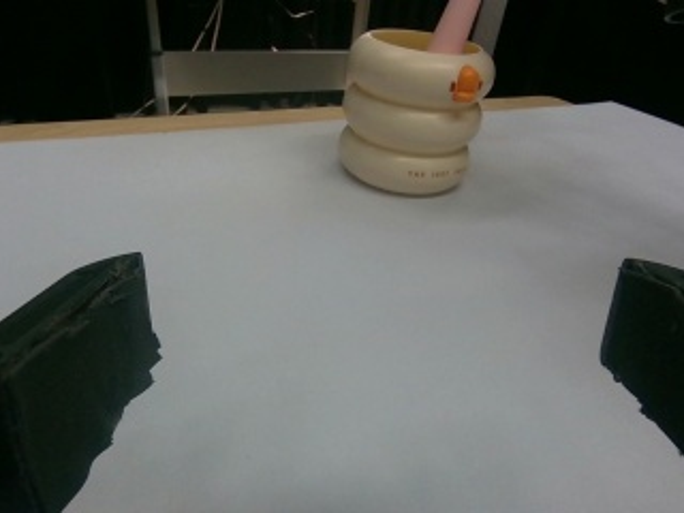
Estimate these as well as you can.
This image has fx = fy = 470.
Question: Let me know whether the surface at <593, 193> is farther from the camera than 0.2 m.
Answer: Yes.

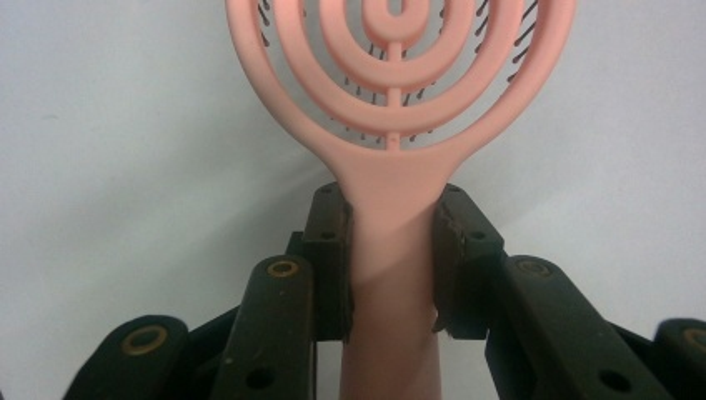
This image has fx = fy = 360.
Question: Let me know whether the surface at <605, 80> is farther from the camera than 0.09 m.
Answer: Yes.

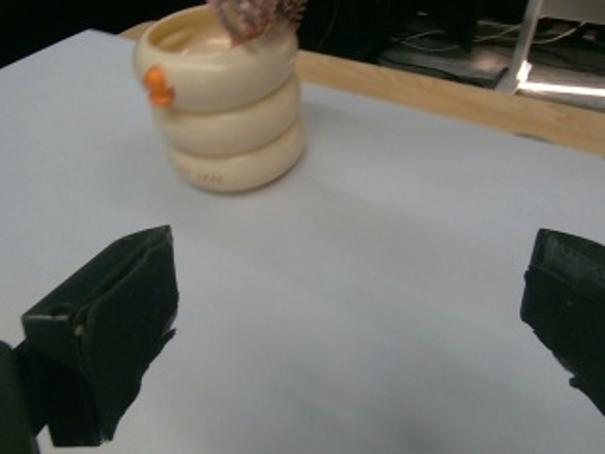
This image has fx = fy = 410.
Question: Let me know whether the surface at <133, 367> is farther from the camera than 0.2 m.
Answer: No.

